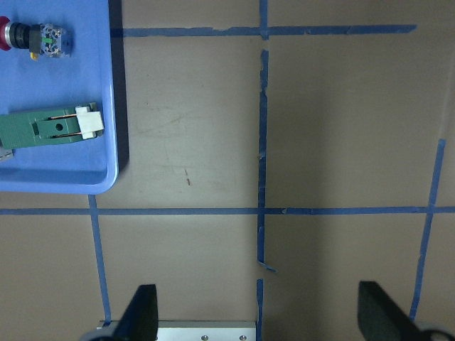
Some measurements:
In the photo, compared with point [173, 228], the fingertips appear lower.
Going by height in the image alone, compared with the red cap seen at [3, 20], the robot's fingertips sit lower.
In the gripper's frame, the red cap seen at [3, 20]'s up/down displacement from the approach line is 21.0 centimeters up.
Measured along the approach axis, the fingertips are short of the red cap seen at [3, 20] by 24.6 centimeters.
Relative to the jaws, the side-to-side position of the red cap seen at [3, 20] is 27.8 centimeters to the left.
